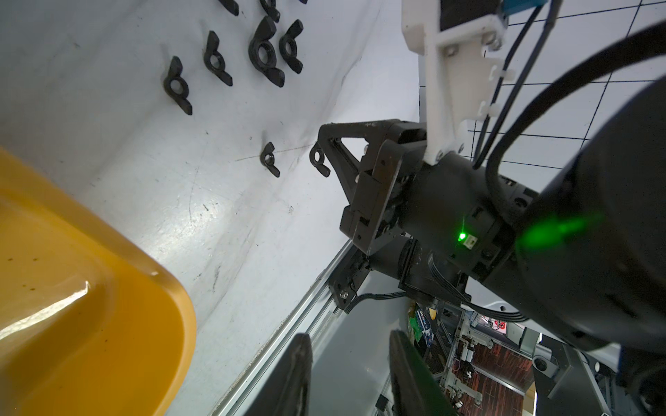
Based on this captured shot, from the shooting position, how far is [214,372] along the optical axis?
0.21 metres

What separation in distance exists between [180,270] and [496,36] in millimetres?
218

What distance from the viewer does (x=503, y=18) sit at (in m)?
0.09

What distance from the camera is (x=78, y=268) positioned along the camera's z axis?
111mm

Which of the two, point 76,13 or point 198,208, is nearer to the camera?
point 76,13

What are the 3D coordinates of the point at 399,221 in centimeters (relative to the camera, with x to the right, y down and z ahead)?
(3.6, 0.8, 14.4)

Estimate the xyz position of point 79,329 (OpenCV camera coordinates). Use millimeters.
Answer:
(-128, 56, 114)

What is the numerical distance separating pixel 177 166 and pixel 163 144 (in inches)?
0.55

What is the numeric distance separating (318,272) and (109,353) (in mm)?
208

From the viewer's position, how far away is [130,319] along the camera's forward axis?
116 mm

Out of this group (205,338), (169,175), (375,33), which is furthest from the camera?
(375,33)

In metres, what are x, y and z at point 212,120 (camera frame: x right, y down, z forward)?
(-0.087, -0.055, 0.158)

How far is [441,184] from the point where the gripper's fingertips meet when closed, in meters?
0.09

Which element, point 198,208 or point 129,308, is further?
point 198,208

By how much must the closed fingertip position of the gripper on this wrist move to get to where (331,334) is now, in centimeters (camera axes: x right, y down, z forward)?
(-1.3, 12.1, 24.1)

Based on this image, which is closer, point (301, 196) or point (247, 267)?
point (247, 267)

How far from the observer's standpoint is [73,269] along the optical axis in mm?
109

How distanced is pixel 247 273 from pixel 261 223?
0.144ft

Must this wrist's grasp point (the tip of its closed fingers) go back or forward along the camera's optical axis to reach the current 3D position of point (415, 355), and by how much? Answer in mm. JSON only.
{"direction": "back", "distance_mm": 19}

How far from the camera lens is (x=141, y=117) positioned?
0.419 ft

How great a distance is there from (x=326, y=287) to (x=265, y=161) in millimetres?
187

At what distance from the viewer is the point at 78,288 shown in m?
0.11

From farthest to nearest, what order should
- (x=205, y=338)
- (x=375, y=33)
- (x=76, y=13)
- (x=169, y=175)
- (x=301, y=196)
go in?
(x=375, y=33)
(x=301, y=196)
(x=205, y=338)
(x=169, y=175)
(x=76, y=13)

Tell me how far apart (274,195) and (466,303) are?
0.716 ft

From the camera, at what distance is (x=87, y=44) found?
107 millimetres

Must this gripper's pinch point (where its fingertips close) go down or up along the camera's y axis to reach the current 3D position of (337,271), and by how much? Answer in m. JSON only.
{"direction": "down", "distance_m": 0.032}

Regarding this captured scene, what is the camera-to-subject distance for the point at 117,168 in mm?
124
